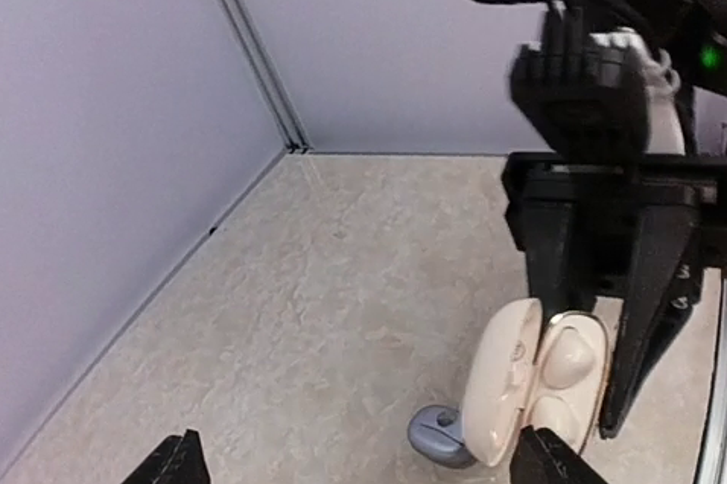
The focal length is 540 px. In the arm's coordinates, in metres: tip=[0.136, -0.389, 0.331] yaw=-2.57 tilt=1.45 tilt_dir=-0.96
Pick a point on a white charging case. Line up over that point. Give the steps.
White charging case: at (526, 382)
Spot straight below the gripper: below the picture
Offset right in the picture ≈ 0.038 m
Offset up in the picture ≈ 0.046 m
Picture right, in the arm's axes = (cos(yaw), sin(yaw)) = (cos(-2.57), sin(-2.57)) = (-0.841, -0.541)
Picture up, in the arm's axes = (-sin(yaw), cos(yaw)) = (0.541, -0.841)
Move = offset right × picture right + offset up × picture up = 0.038 × (-0.841, -0.541) + 0.046 × (0.541, -0.841) = (-0.007, -0.059) m
Goal = tip + move = (0.136, -0.389) + (-0.007, -0.059) = (0.129, -0.448) m
Length of the move = √((-0.007)² + (-0.059)²) = 0.059 m
Lined up before moving (within 0.02 m)? 0.059 ≥ 0.02, so no
